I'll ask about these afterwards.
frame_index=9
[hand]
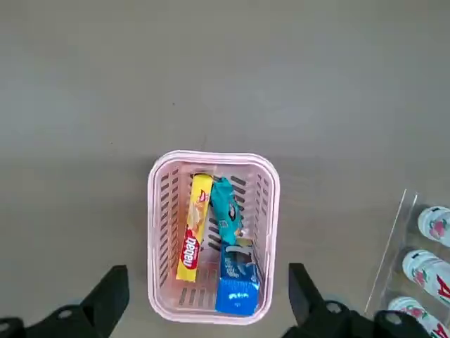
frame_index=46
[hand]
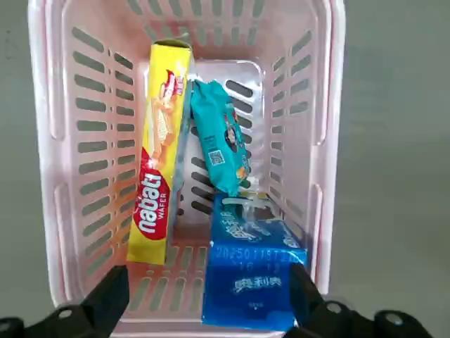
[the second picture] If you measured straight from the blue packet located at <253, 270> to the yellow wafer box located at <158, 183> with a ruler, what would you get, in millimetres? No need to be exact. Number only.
116

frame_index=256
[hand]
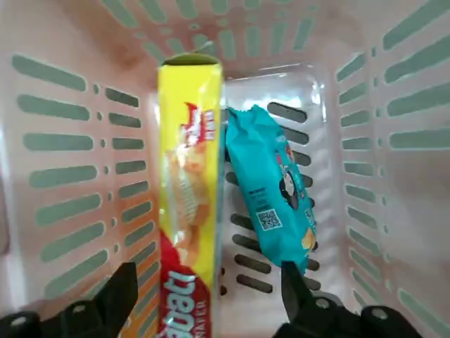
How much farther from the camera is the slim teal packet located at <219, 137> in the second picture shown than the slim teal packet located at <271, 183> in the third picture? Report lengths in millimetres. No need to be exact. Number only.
97

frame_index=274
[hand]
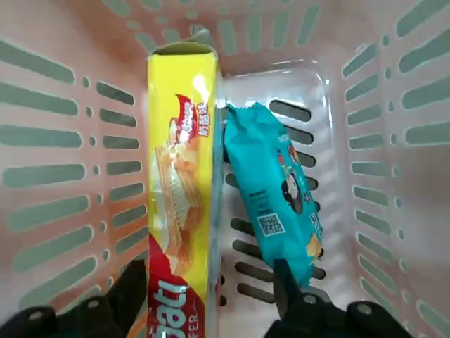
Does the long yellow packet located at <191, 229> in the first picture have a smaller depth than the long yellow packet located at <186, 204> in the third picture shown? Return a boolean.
False

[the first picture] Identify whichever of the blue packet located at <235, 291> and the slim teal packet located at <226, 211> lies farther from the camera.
slim teal packet

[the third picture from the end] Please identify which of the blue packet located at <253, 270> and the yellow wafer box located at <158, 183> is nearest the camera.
blue packet

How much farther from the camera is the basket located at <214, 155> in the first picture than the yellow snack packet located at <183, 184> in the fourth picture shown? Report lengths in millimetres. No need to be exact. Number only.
277

